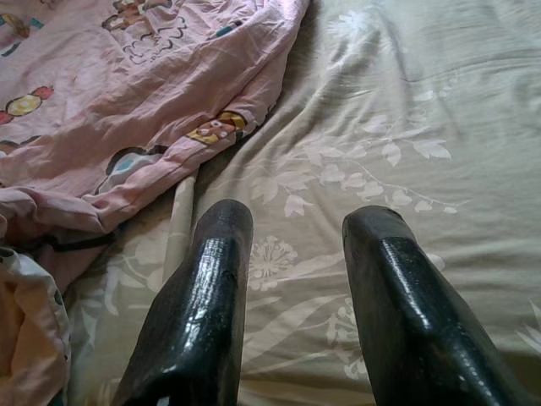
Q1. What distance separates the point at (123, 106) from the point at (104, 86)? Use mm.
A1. 199

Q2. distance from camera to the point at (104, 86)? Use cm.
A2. 60.1

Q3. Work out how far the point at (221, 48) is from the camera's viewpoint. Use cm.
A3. 45.7

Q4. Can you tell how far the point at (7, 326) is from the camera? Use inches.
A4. 12.2

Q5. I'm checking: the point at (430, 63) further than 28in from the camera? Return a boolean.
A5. False

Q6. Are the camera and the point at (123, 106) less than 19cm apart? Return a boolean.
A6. False

